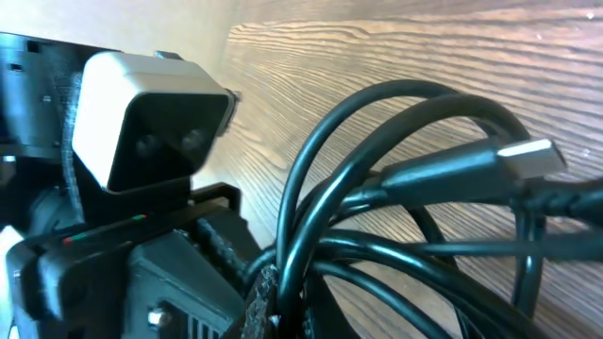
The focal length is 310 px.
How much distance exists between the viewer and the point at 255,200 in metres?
0.409

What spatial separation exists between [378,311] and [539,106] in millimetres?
155

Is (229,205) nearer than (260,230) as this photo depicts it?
Yes

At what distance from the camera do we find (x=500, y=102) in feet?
0.549

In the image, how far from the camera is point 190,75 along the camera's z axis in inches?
4.26

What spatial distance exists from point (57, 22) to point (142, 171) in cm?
68.6

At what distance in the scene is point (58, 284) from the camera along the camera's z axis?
9.3cm

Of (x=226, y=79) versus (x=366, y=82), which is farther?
(x=226, y=79)

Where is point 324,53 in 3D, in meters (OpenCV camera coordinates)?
(0.025, -0.126, 0.332)

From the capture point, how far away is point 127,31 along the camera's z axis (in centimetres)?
62.5

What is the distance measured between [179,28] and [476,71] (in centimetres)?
65.8

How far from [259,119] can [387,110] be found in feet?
0.800

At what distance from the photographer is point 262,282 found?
0.258ft

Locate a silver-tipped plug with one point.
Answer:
(524,154)

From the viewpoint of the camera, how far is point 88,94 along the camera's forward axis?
0.094m

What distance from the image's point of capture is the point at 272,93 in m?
0.427

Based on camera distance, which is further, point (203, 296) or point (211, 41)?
point (211, 41)

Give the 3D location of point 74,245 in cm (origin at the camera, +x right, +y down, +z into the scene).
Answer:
(-7.8, 2.6, 10.4)
